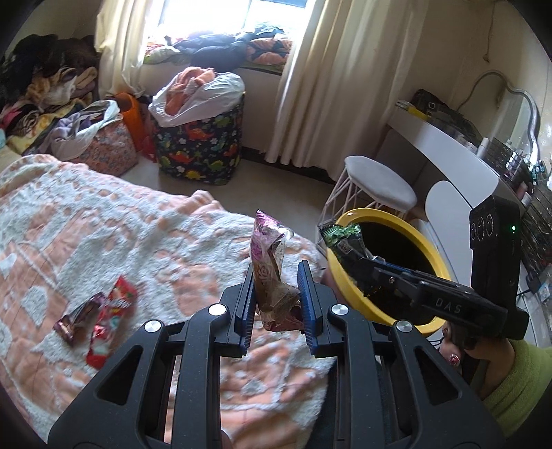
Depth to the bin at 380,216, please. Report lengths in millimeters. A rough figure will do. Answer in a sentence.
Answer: The depth is 402 mm.
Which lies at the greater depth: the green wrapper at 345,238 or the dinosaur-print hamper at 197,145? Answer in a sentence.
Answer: I'd go with the dinosaur-print hamper.
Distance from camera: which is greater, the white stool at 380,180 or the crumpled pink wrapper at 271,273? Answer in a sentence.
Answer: The white stool is farther.
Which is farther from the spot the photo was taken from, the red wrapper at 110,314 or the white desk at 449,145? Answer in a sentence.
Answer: I'd go with the white desk.
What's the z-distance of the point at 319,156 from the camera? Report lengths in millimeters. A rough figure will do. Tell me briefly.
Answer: Close to 1321 mm.
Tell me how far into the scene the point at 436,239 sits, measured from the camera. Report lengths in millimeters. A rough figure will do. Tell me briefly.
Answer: About 598 mm from the camera.
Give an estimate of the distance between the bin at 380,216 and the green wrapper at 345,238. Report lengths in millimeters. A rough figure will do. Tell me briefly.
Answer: Looks like 261 mm.
